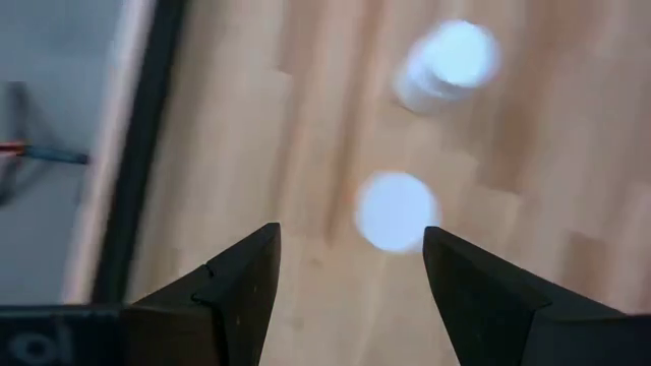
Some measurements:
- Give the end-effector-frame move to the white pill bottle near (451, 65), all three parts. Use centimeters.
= right 5.5, up 5.6, forward 8.8
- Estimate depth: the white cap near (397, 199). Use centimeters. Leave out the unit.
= 17.9
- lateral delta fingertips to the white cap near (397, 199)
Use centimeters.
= right 2.7
